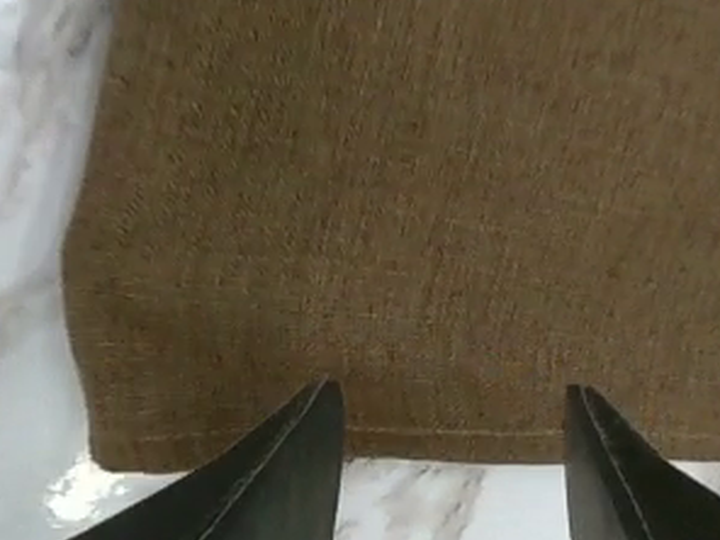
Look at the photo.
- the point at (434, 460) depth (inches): 9.0
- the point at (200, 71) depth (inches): 7.5
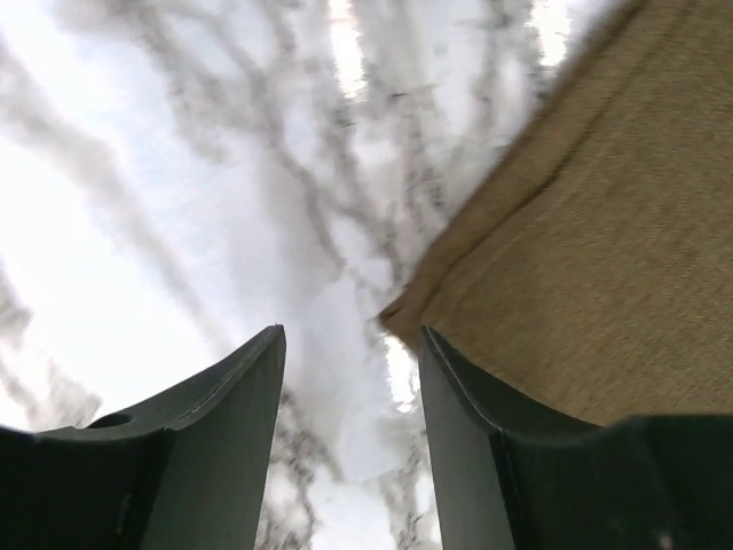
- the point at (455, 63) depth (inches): 5.9
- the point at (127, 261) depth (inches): 7.0
